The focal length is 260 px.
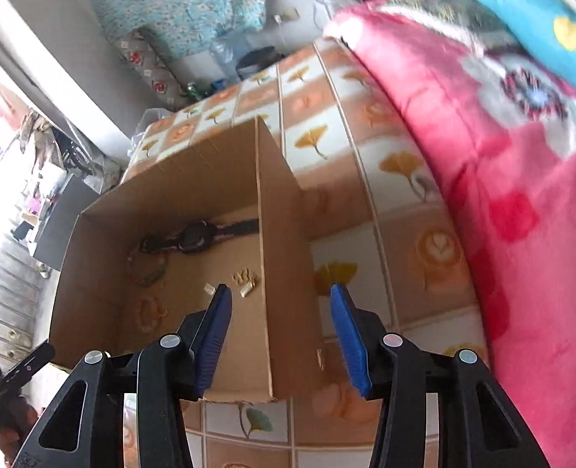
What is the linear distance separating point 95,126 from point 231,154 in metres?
1.746

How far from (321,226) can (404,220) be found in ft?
0.287

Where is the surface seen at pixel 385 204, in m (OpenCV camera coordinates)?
(0.097, -0.029, 0.246)

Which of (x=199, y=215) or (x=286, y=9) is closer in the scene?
(x=199, y=215)

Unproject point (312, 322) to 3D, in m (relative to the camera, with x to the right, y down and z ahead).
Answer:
(0.021, 0.072, 0.206)

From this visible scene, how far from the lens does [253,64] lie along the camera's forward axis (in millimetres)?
1267

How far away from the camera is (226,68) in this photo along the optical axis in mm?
1516

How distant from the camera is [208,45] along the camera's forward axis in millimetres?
1453

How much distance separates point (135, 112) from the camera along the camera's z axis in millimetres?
1468

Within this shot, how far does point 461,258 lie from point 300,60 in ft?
1.564

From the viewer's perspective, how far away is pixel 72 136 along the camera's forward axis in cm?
132.4

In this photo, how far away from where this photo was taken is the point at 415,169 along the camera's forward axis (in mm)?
249

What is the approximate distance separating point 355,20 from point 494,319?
1.867 ft

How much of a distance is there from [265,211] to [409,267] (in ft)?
0.440

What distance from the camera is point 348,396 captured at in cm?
18.9

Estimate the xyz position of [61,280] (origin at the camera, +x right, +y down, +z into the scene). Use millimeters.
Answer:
(-285, 61, 235)

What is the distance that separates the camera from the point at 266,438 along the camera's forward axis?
0.631 feet

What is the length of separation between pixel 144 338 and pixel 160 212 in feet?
0.572

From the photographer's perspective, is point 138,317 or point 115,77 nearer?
point 138,317

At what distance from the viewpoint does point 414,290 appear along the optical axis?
20.2cm

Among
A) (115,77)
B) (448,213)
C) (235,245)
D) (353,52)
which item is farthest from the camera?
(115,77)

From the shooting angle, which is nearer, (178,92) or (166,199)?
(166,199)

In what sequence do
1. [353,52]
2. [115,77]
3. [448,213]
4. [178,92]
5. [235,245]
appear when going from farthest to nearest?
1. [178,92]
2. [115,77]
3. [353,52]
4. [235,245]
5. [448,213]
